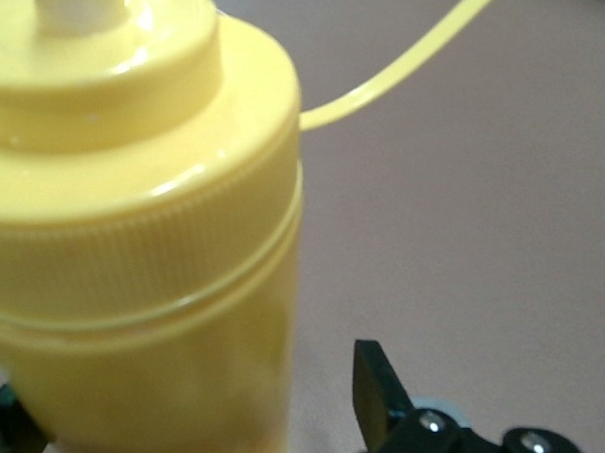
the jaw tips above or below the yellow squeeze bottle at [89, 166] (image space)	below
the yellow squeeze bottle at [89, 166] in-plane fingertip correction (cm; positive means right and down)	[-1.4, -7.1]
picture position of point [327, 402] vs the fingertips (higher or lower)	lower
